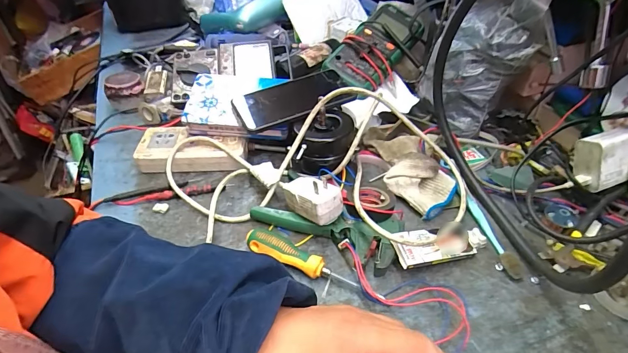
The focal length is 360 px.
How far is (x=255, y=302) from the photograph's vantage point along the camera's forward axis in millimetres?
247

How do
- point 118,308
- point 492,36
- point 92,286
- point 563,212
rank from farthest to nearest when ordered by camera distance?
point 492,36 → point 563,212 → point 92,286 → point 118,308

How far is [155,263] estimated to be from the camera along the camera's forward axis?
29.3 cm

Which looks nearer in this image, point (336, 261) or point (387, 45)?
point (336, 261)

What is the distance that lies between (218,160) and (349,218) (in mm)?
203

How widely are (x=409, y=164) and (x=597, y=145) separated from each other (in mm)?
191

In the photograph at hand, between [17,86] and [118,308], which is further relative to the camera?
[17,86]

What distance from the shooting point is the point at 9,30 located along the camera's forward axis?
1.629 metres

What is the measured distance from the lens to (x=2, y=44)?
1.629m

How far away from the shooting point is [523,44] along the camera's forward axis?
44.3 centimetres

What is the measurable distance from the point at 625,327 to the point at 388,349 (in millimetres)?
253

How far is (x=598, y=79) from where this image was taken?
34.7 cm

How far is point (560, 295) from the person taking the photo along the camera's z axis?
1.153 ft

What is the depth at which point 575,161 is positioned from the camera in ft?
1.309

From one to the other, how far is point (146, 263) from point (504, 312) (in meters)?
0.326

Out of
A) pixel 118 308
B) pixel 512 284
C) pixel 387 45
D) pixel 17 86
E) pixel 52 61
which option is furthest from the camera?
pixel 17 86

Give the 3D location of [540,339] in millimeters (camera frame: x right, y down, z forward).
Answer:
(202, 145, 323)

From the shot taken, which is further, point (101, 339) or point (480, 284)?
point (480, 284)

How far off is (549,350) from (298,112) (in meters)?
0.357

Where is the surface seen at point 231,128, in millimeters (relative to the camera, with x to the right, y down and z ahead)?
(-113, -67, 497)

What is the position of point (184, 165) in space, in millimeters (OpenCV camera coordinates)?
(-177, -16, 494)

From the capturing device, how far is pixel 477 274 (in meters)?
0.373

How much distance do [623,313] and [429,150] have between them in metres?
0.249
